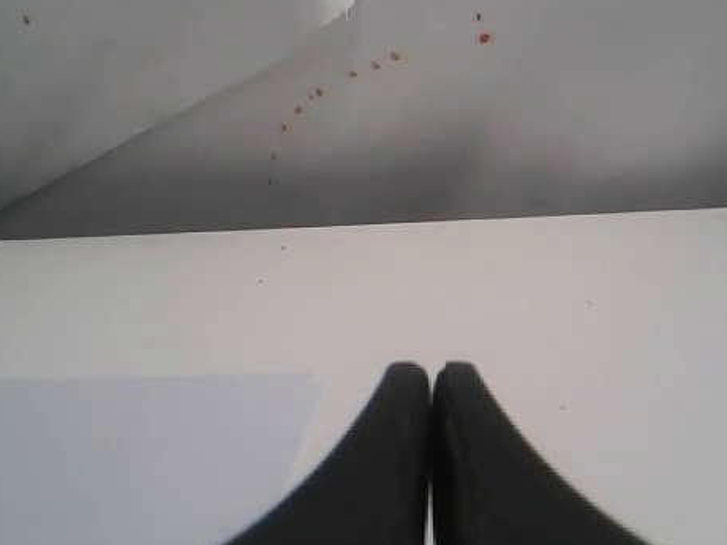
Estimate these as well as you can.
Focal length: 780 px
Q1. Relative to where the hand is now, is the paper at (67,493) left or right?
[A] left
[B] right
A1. A

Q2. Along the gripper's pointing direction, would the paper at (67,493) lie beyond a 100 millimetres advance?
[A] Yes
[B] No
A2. A

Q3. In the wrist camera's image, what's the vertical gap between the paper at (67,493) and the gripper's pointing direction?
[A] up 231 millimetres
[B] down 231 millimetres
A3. B

